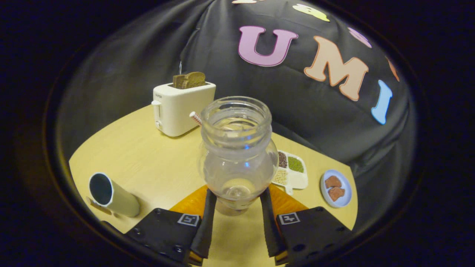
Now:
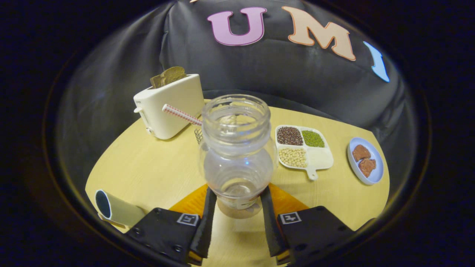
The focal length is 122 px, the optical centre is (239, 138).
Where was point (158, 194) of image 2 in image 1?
[156, 186]
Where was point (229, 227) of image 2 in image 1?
[219, 222]
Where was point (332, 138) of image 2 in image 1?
[311, 167]
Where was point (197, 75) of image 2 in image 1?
[214, 86]
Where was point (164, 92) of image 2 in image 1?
[185, 94]
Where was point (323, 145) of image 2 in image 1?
[302, 171]
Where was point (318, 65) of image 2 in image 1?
[320, 101]
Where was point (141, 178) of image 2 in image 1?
[140, 168]
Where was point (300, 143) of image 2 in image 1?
[285, 166]
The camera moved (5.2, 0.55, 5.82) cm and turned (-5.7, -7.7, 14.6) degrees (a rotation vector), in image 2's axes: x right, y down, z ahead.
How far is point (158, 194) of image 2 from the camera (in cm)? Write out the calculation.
Same point in image 1: (156, 186)
Lens distortion: too large to triangulate
Depth ≈ 20.1 cm
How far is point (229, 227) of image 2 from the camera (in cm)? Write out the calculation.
Same point in image 1: (219, 222)
Lens distortion: too large to triangulate
Depth ≈ 15.4 cm
